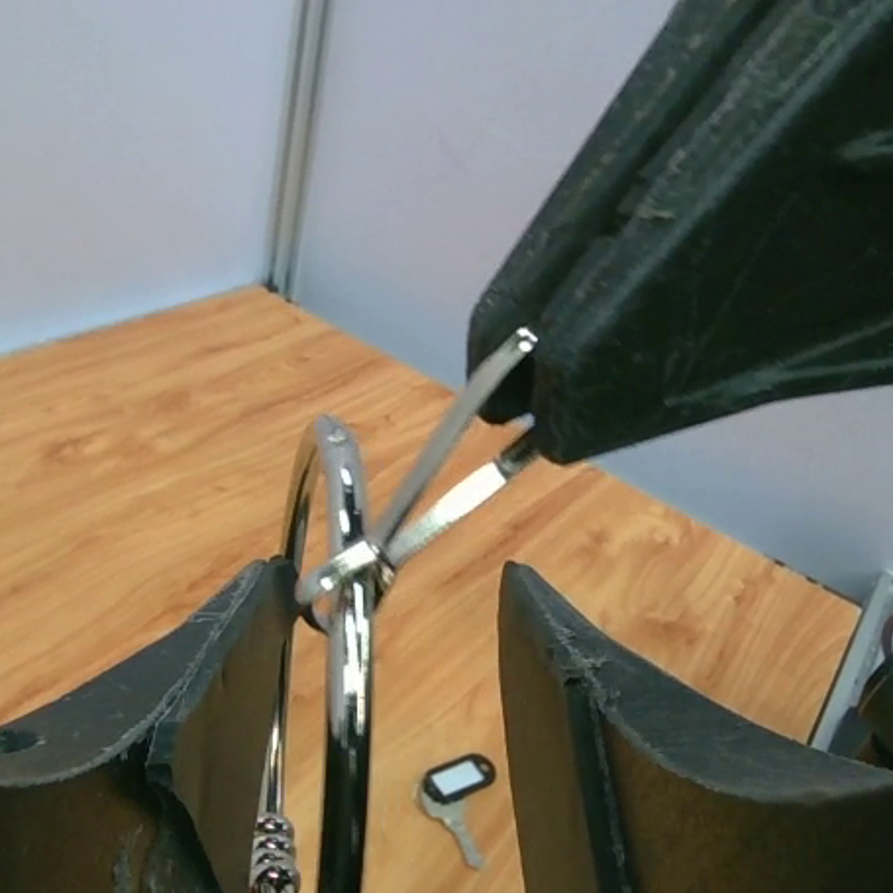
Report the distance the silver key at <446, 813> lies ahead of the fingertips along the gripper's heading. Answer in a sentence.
In the gripper's forward direction, the gap from the tips to the silver key at <446, 813> measures 69 mm.

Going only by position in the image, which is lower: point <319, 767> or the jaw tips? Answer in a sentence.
Point <319, 767> is lower in the image.

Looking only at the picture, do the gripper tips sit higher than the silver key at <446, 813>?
Yes.

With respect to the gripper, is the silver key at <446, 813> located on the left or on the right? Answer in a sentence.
From the hand's current position, the silver key at <446, 813> is to the right.

